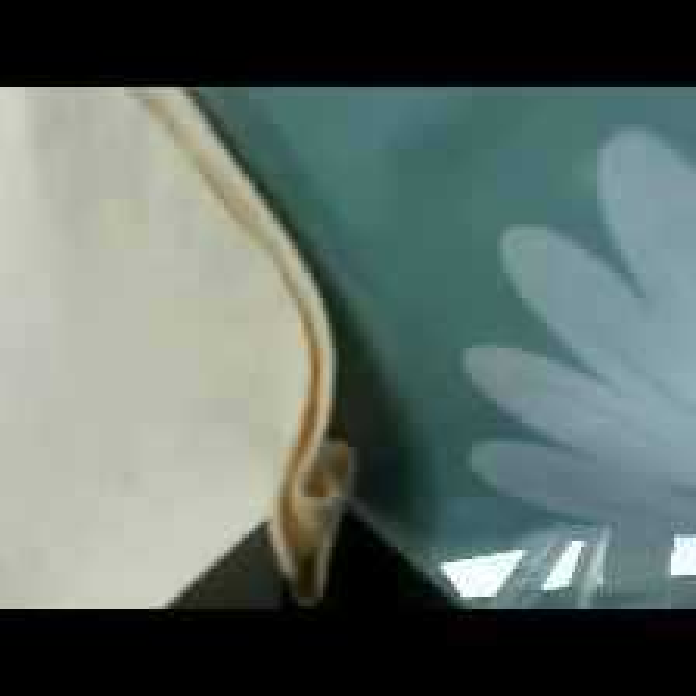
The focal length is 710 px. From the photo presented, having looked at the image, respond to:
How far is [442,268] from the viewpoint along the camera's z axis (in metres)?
0.13

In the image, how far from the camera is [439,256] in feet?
0.42

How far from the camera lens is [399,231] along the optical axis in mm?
132

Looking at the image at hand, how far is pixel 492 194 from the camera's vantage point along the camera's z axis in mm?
116

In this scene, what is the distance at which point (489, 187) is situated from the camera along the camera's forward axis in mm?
116
